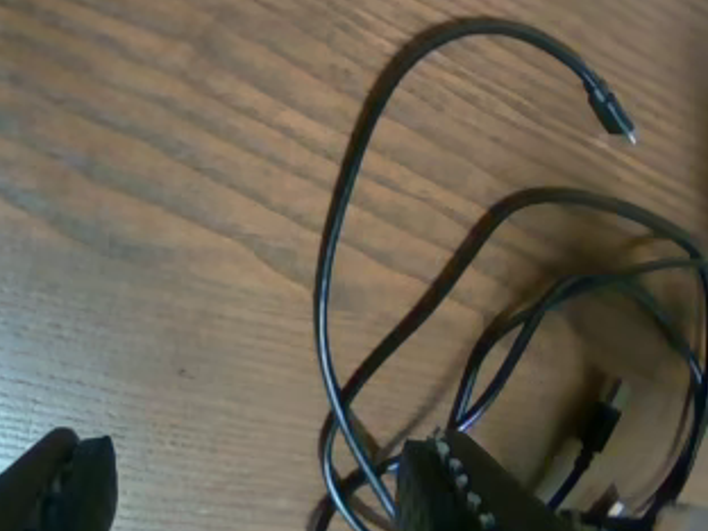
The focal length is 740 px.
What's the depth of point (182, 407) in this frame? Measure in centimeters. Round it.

I'd estimate 25cm.

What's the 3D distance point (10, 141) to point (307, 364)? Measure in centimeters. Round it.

The distance is about 13cm.

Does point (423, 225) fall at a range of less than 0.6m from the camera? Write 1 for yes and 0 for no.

1

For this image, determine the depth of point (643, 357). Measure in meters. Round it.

Depth: 0.36m.

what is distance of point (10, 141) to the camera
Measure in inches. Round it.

It's 8in away.

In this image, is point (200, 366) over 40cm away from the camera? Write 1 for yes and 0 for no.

0

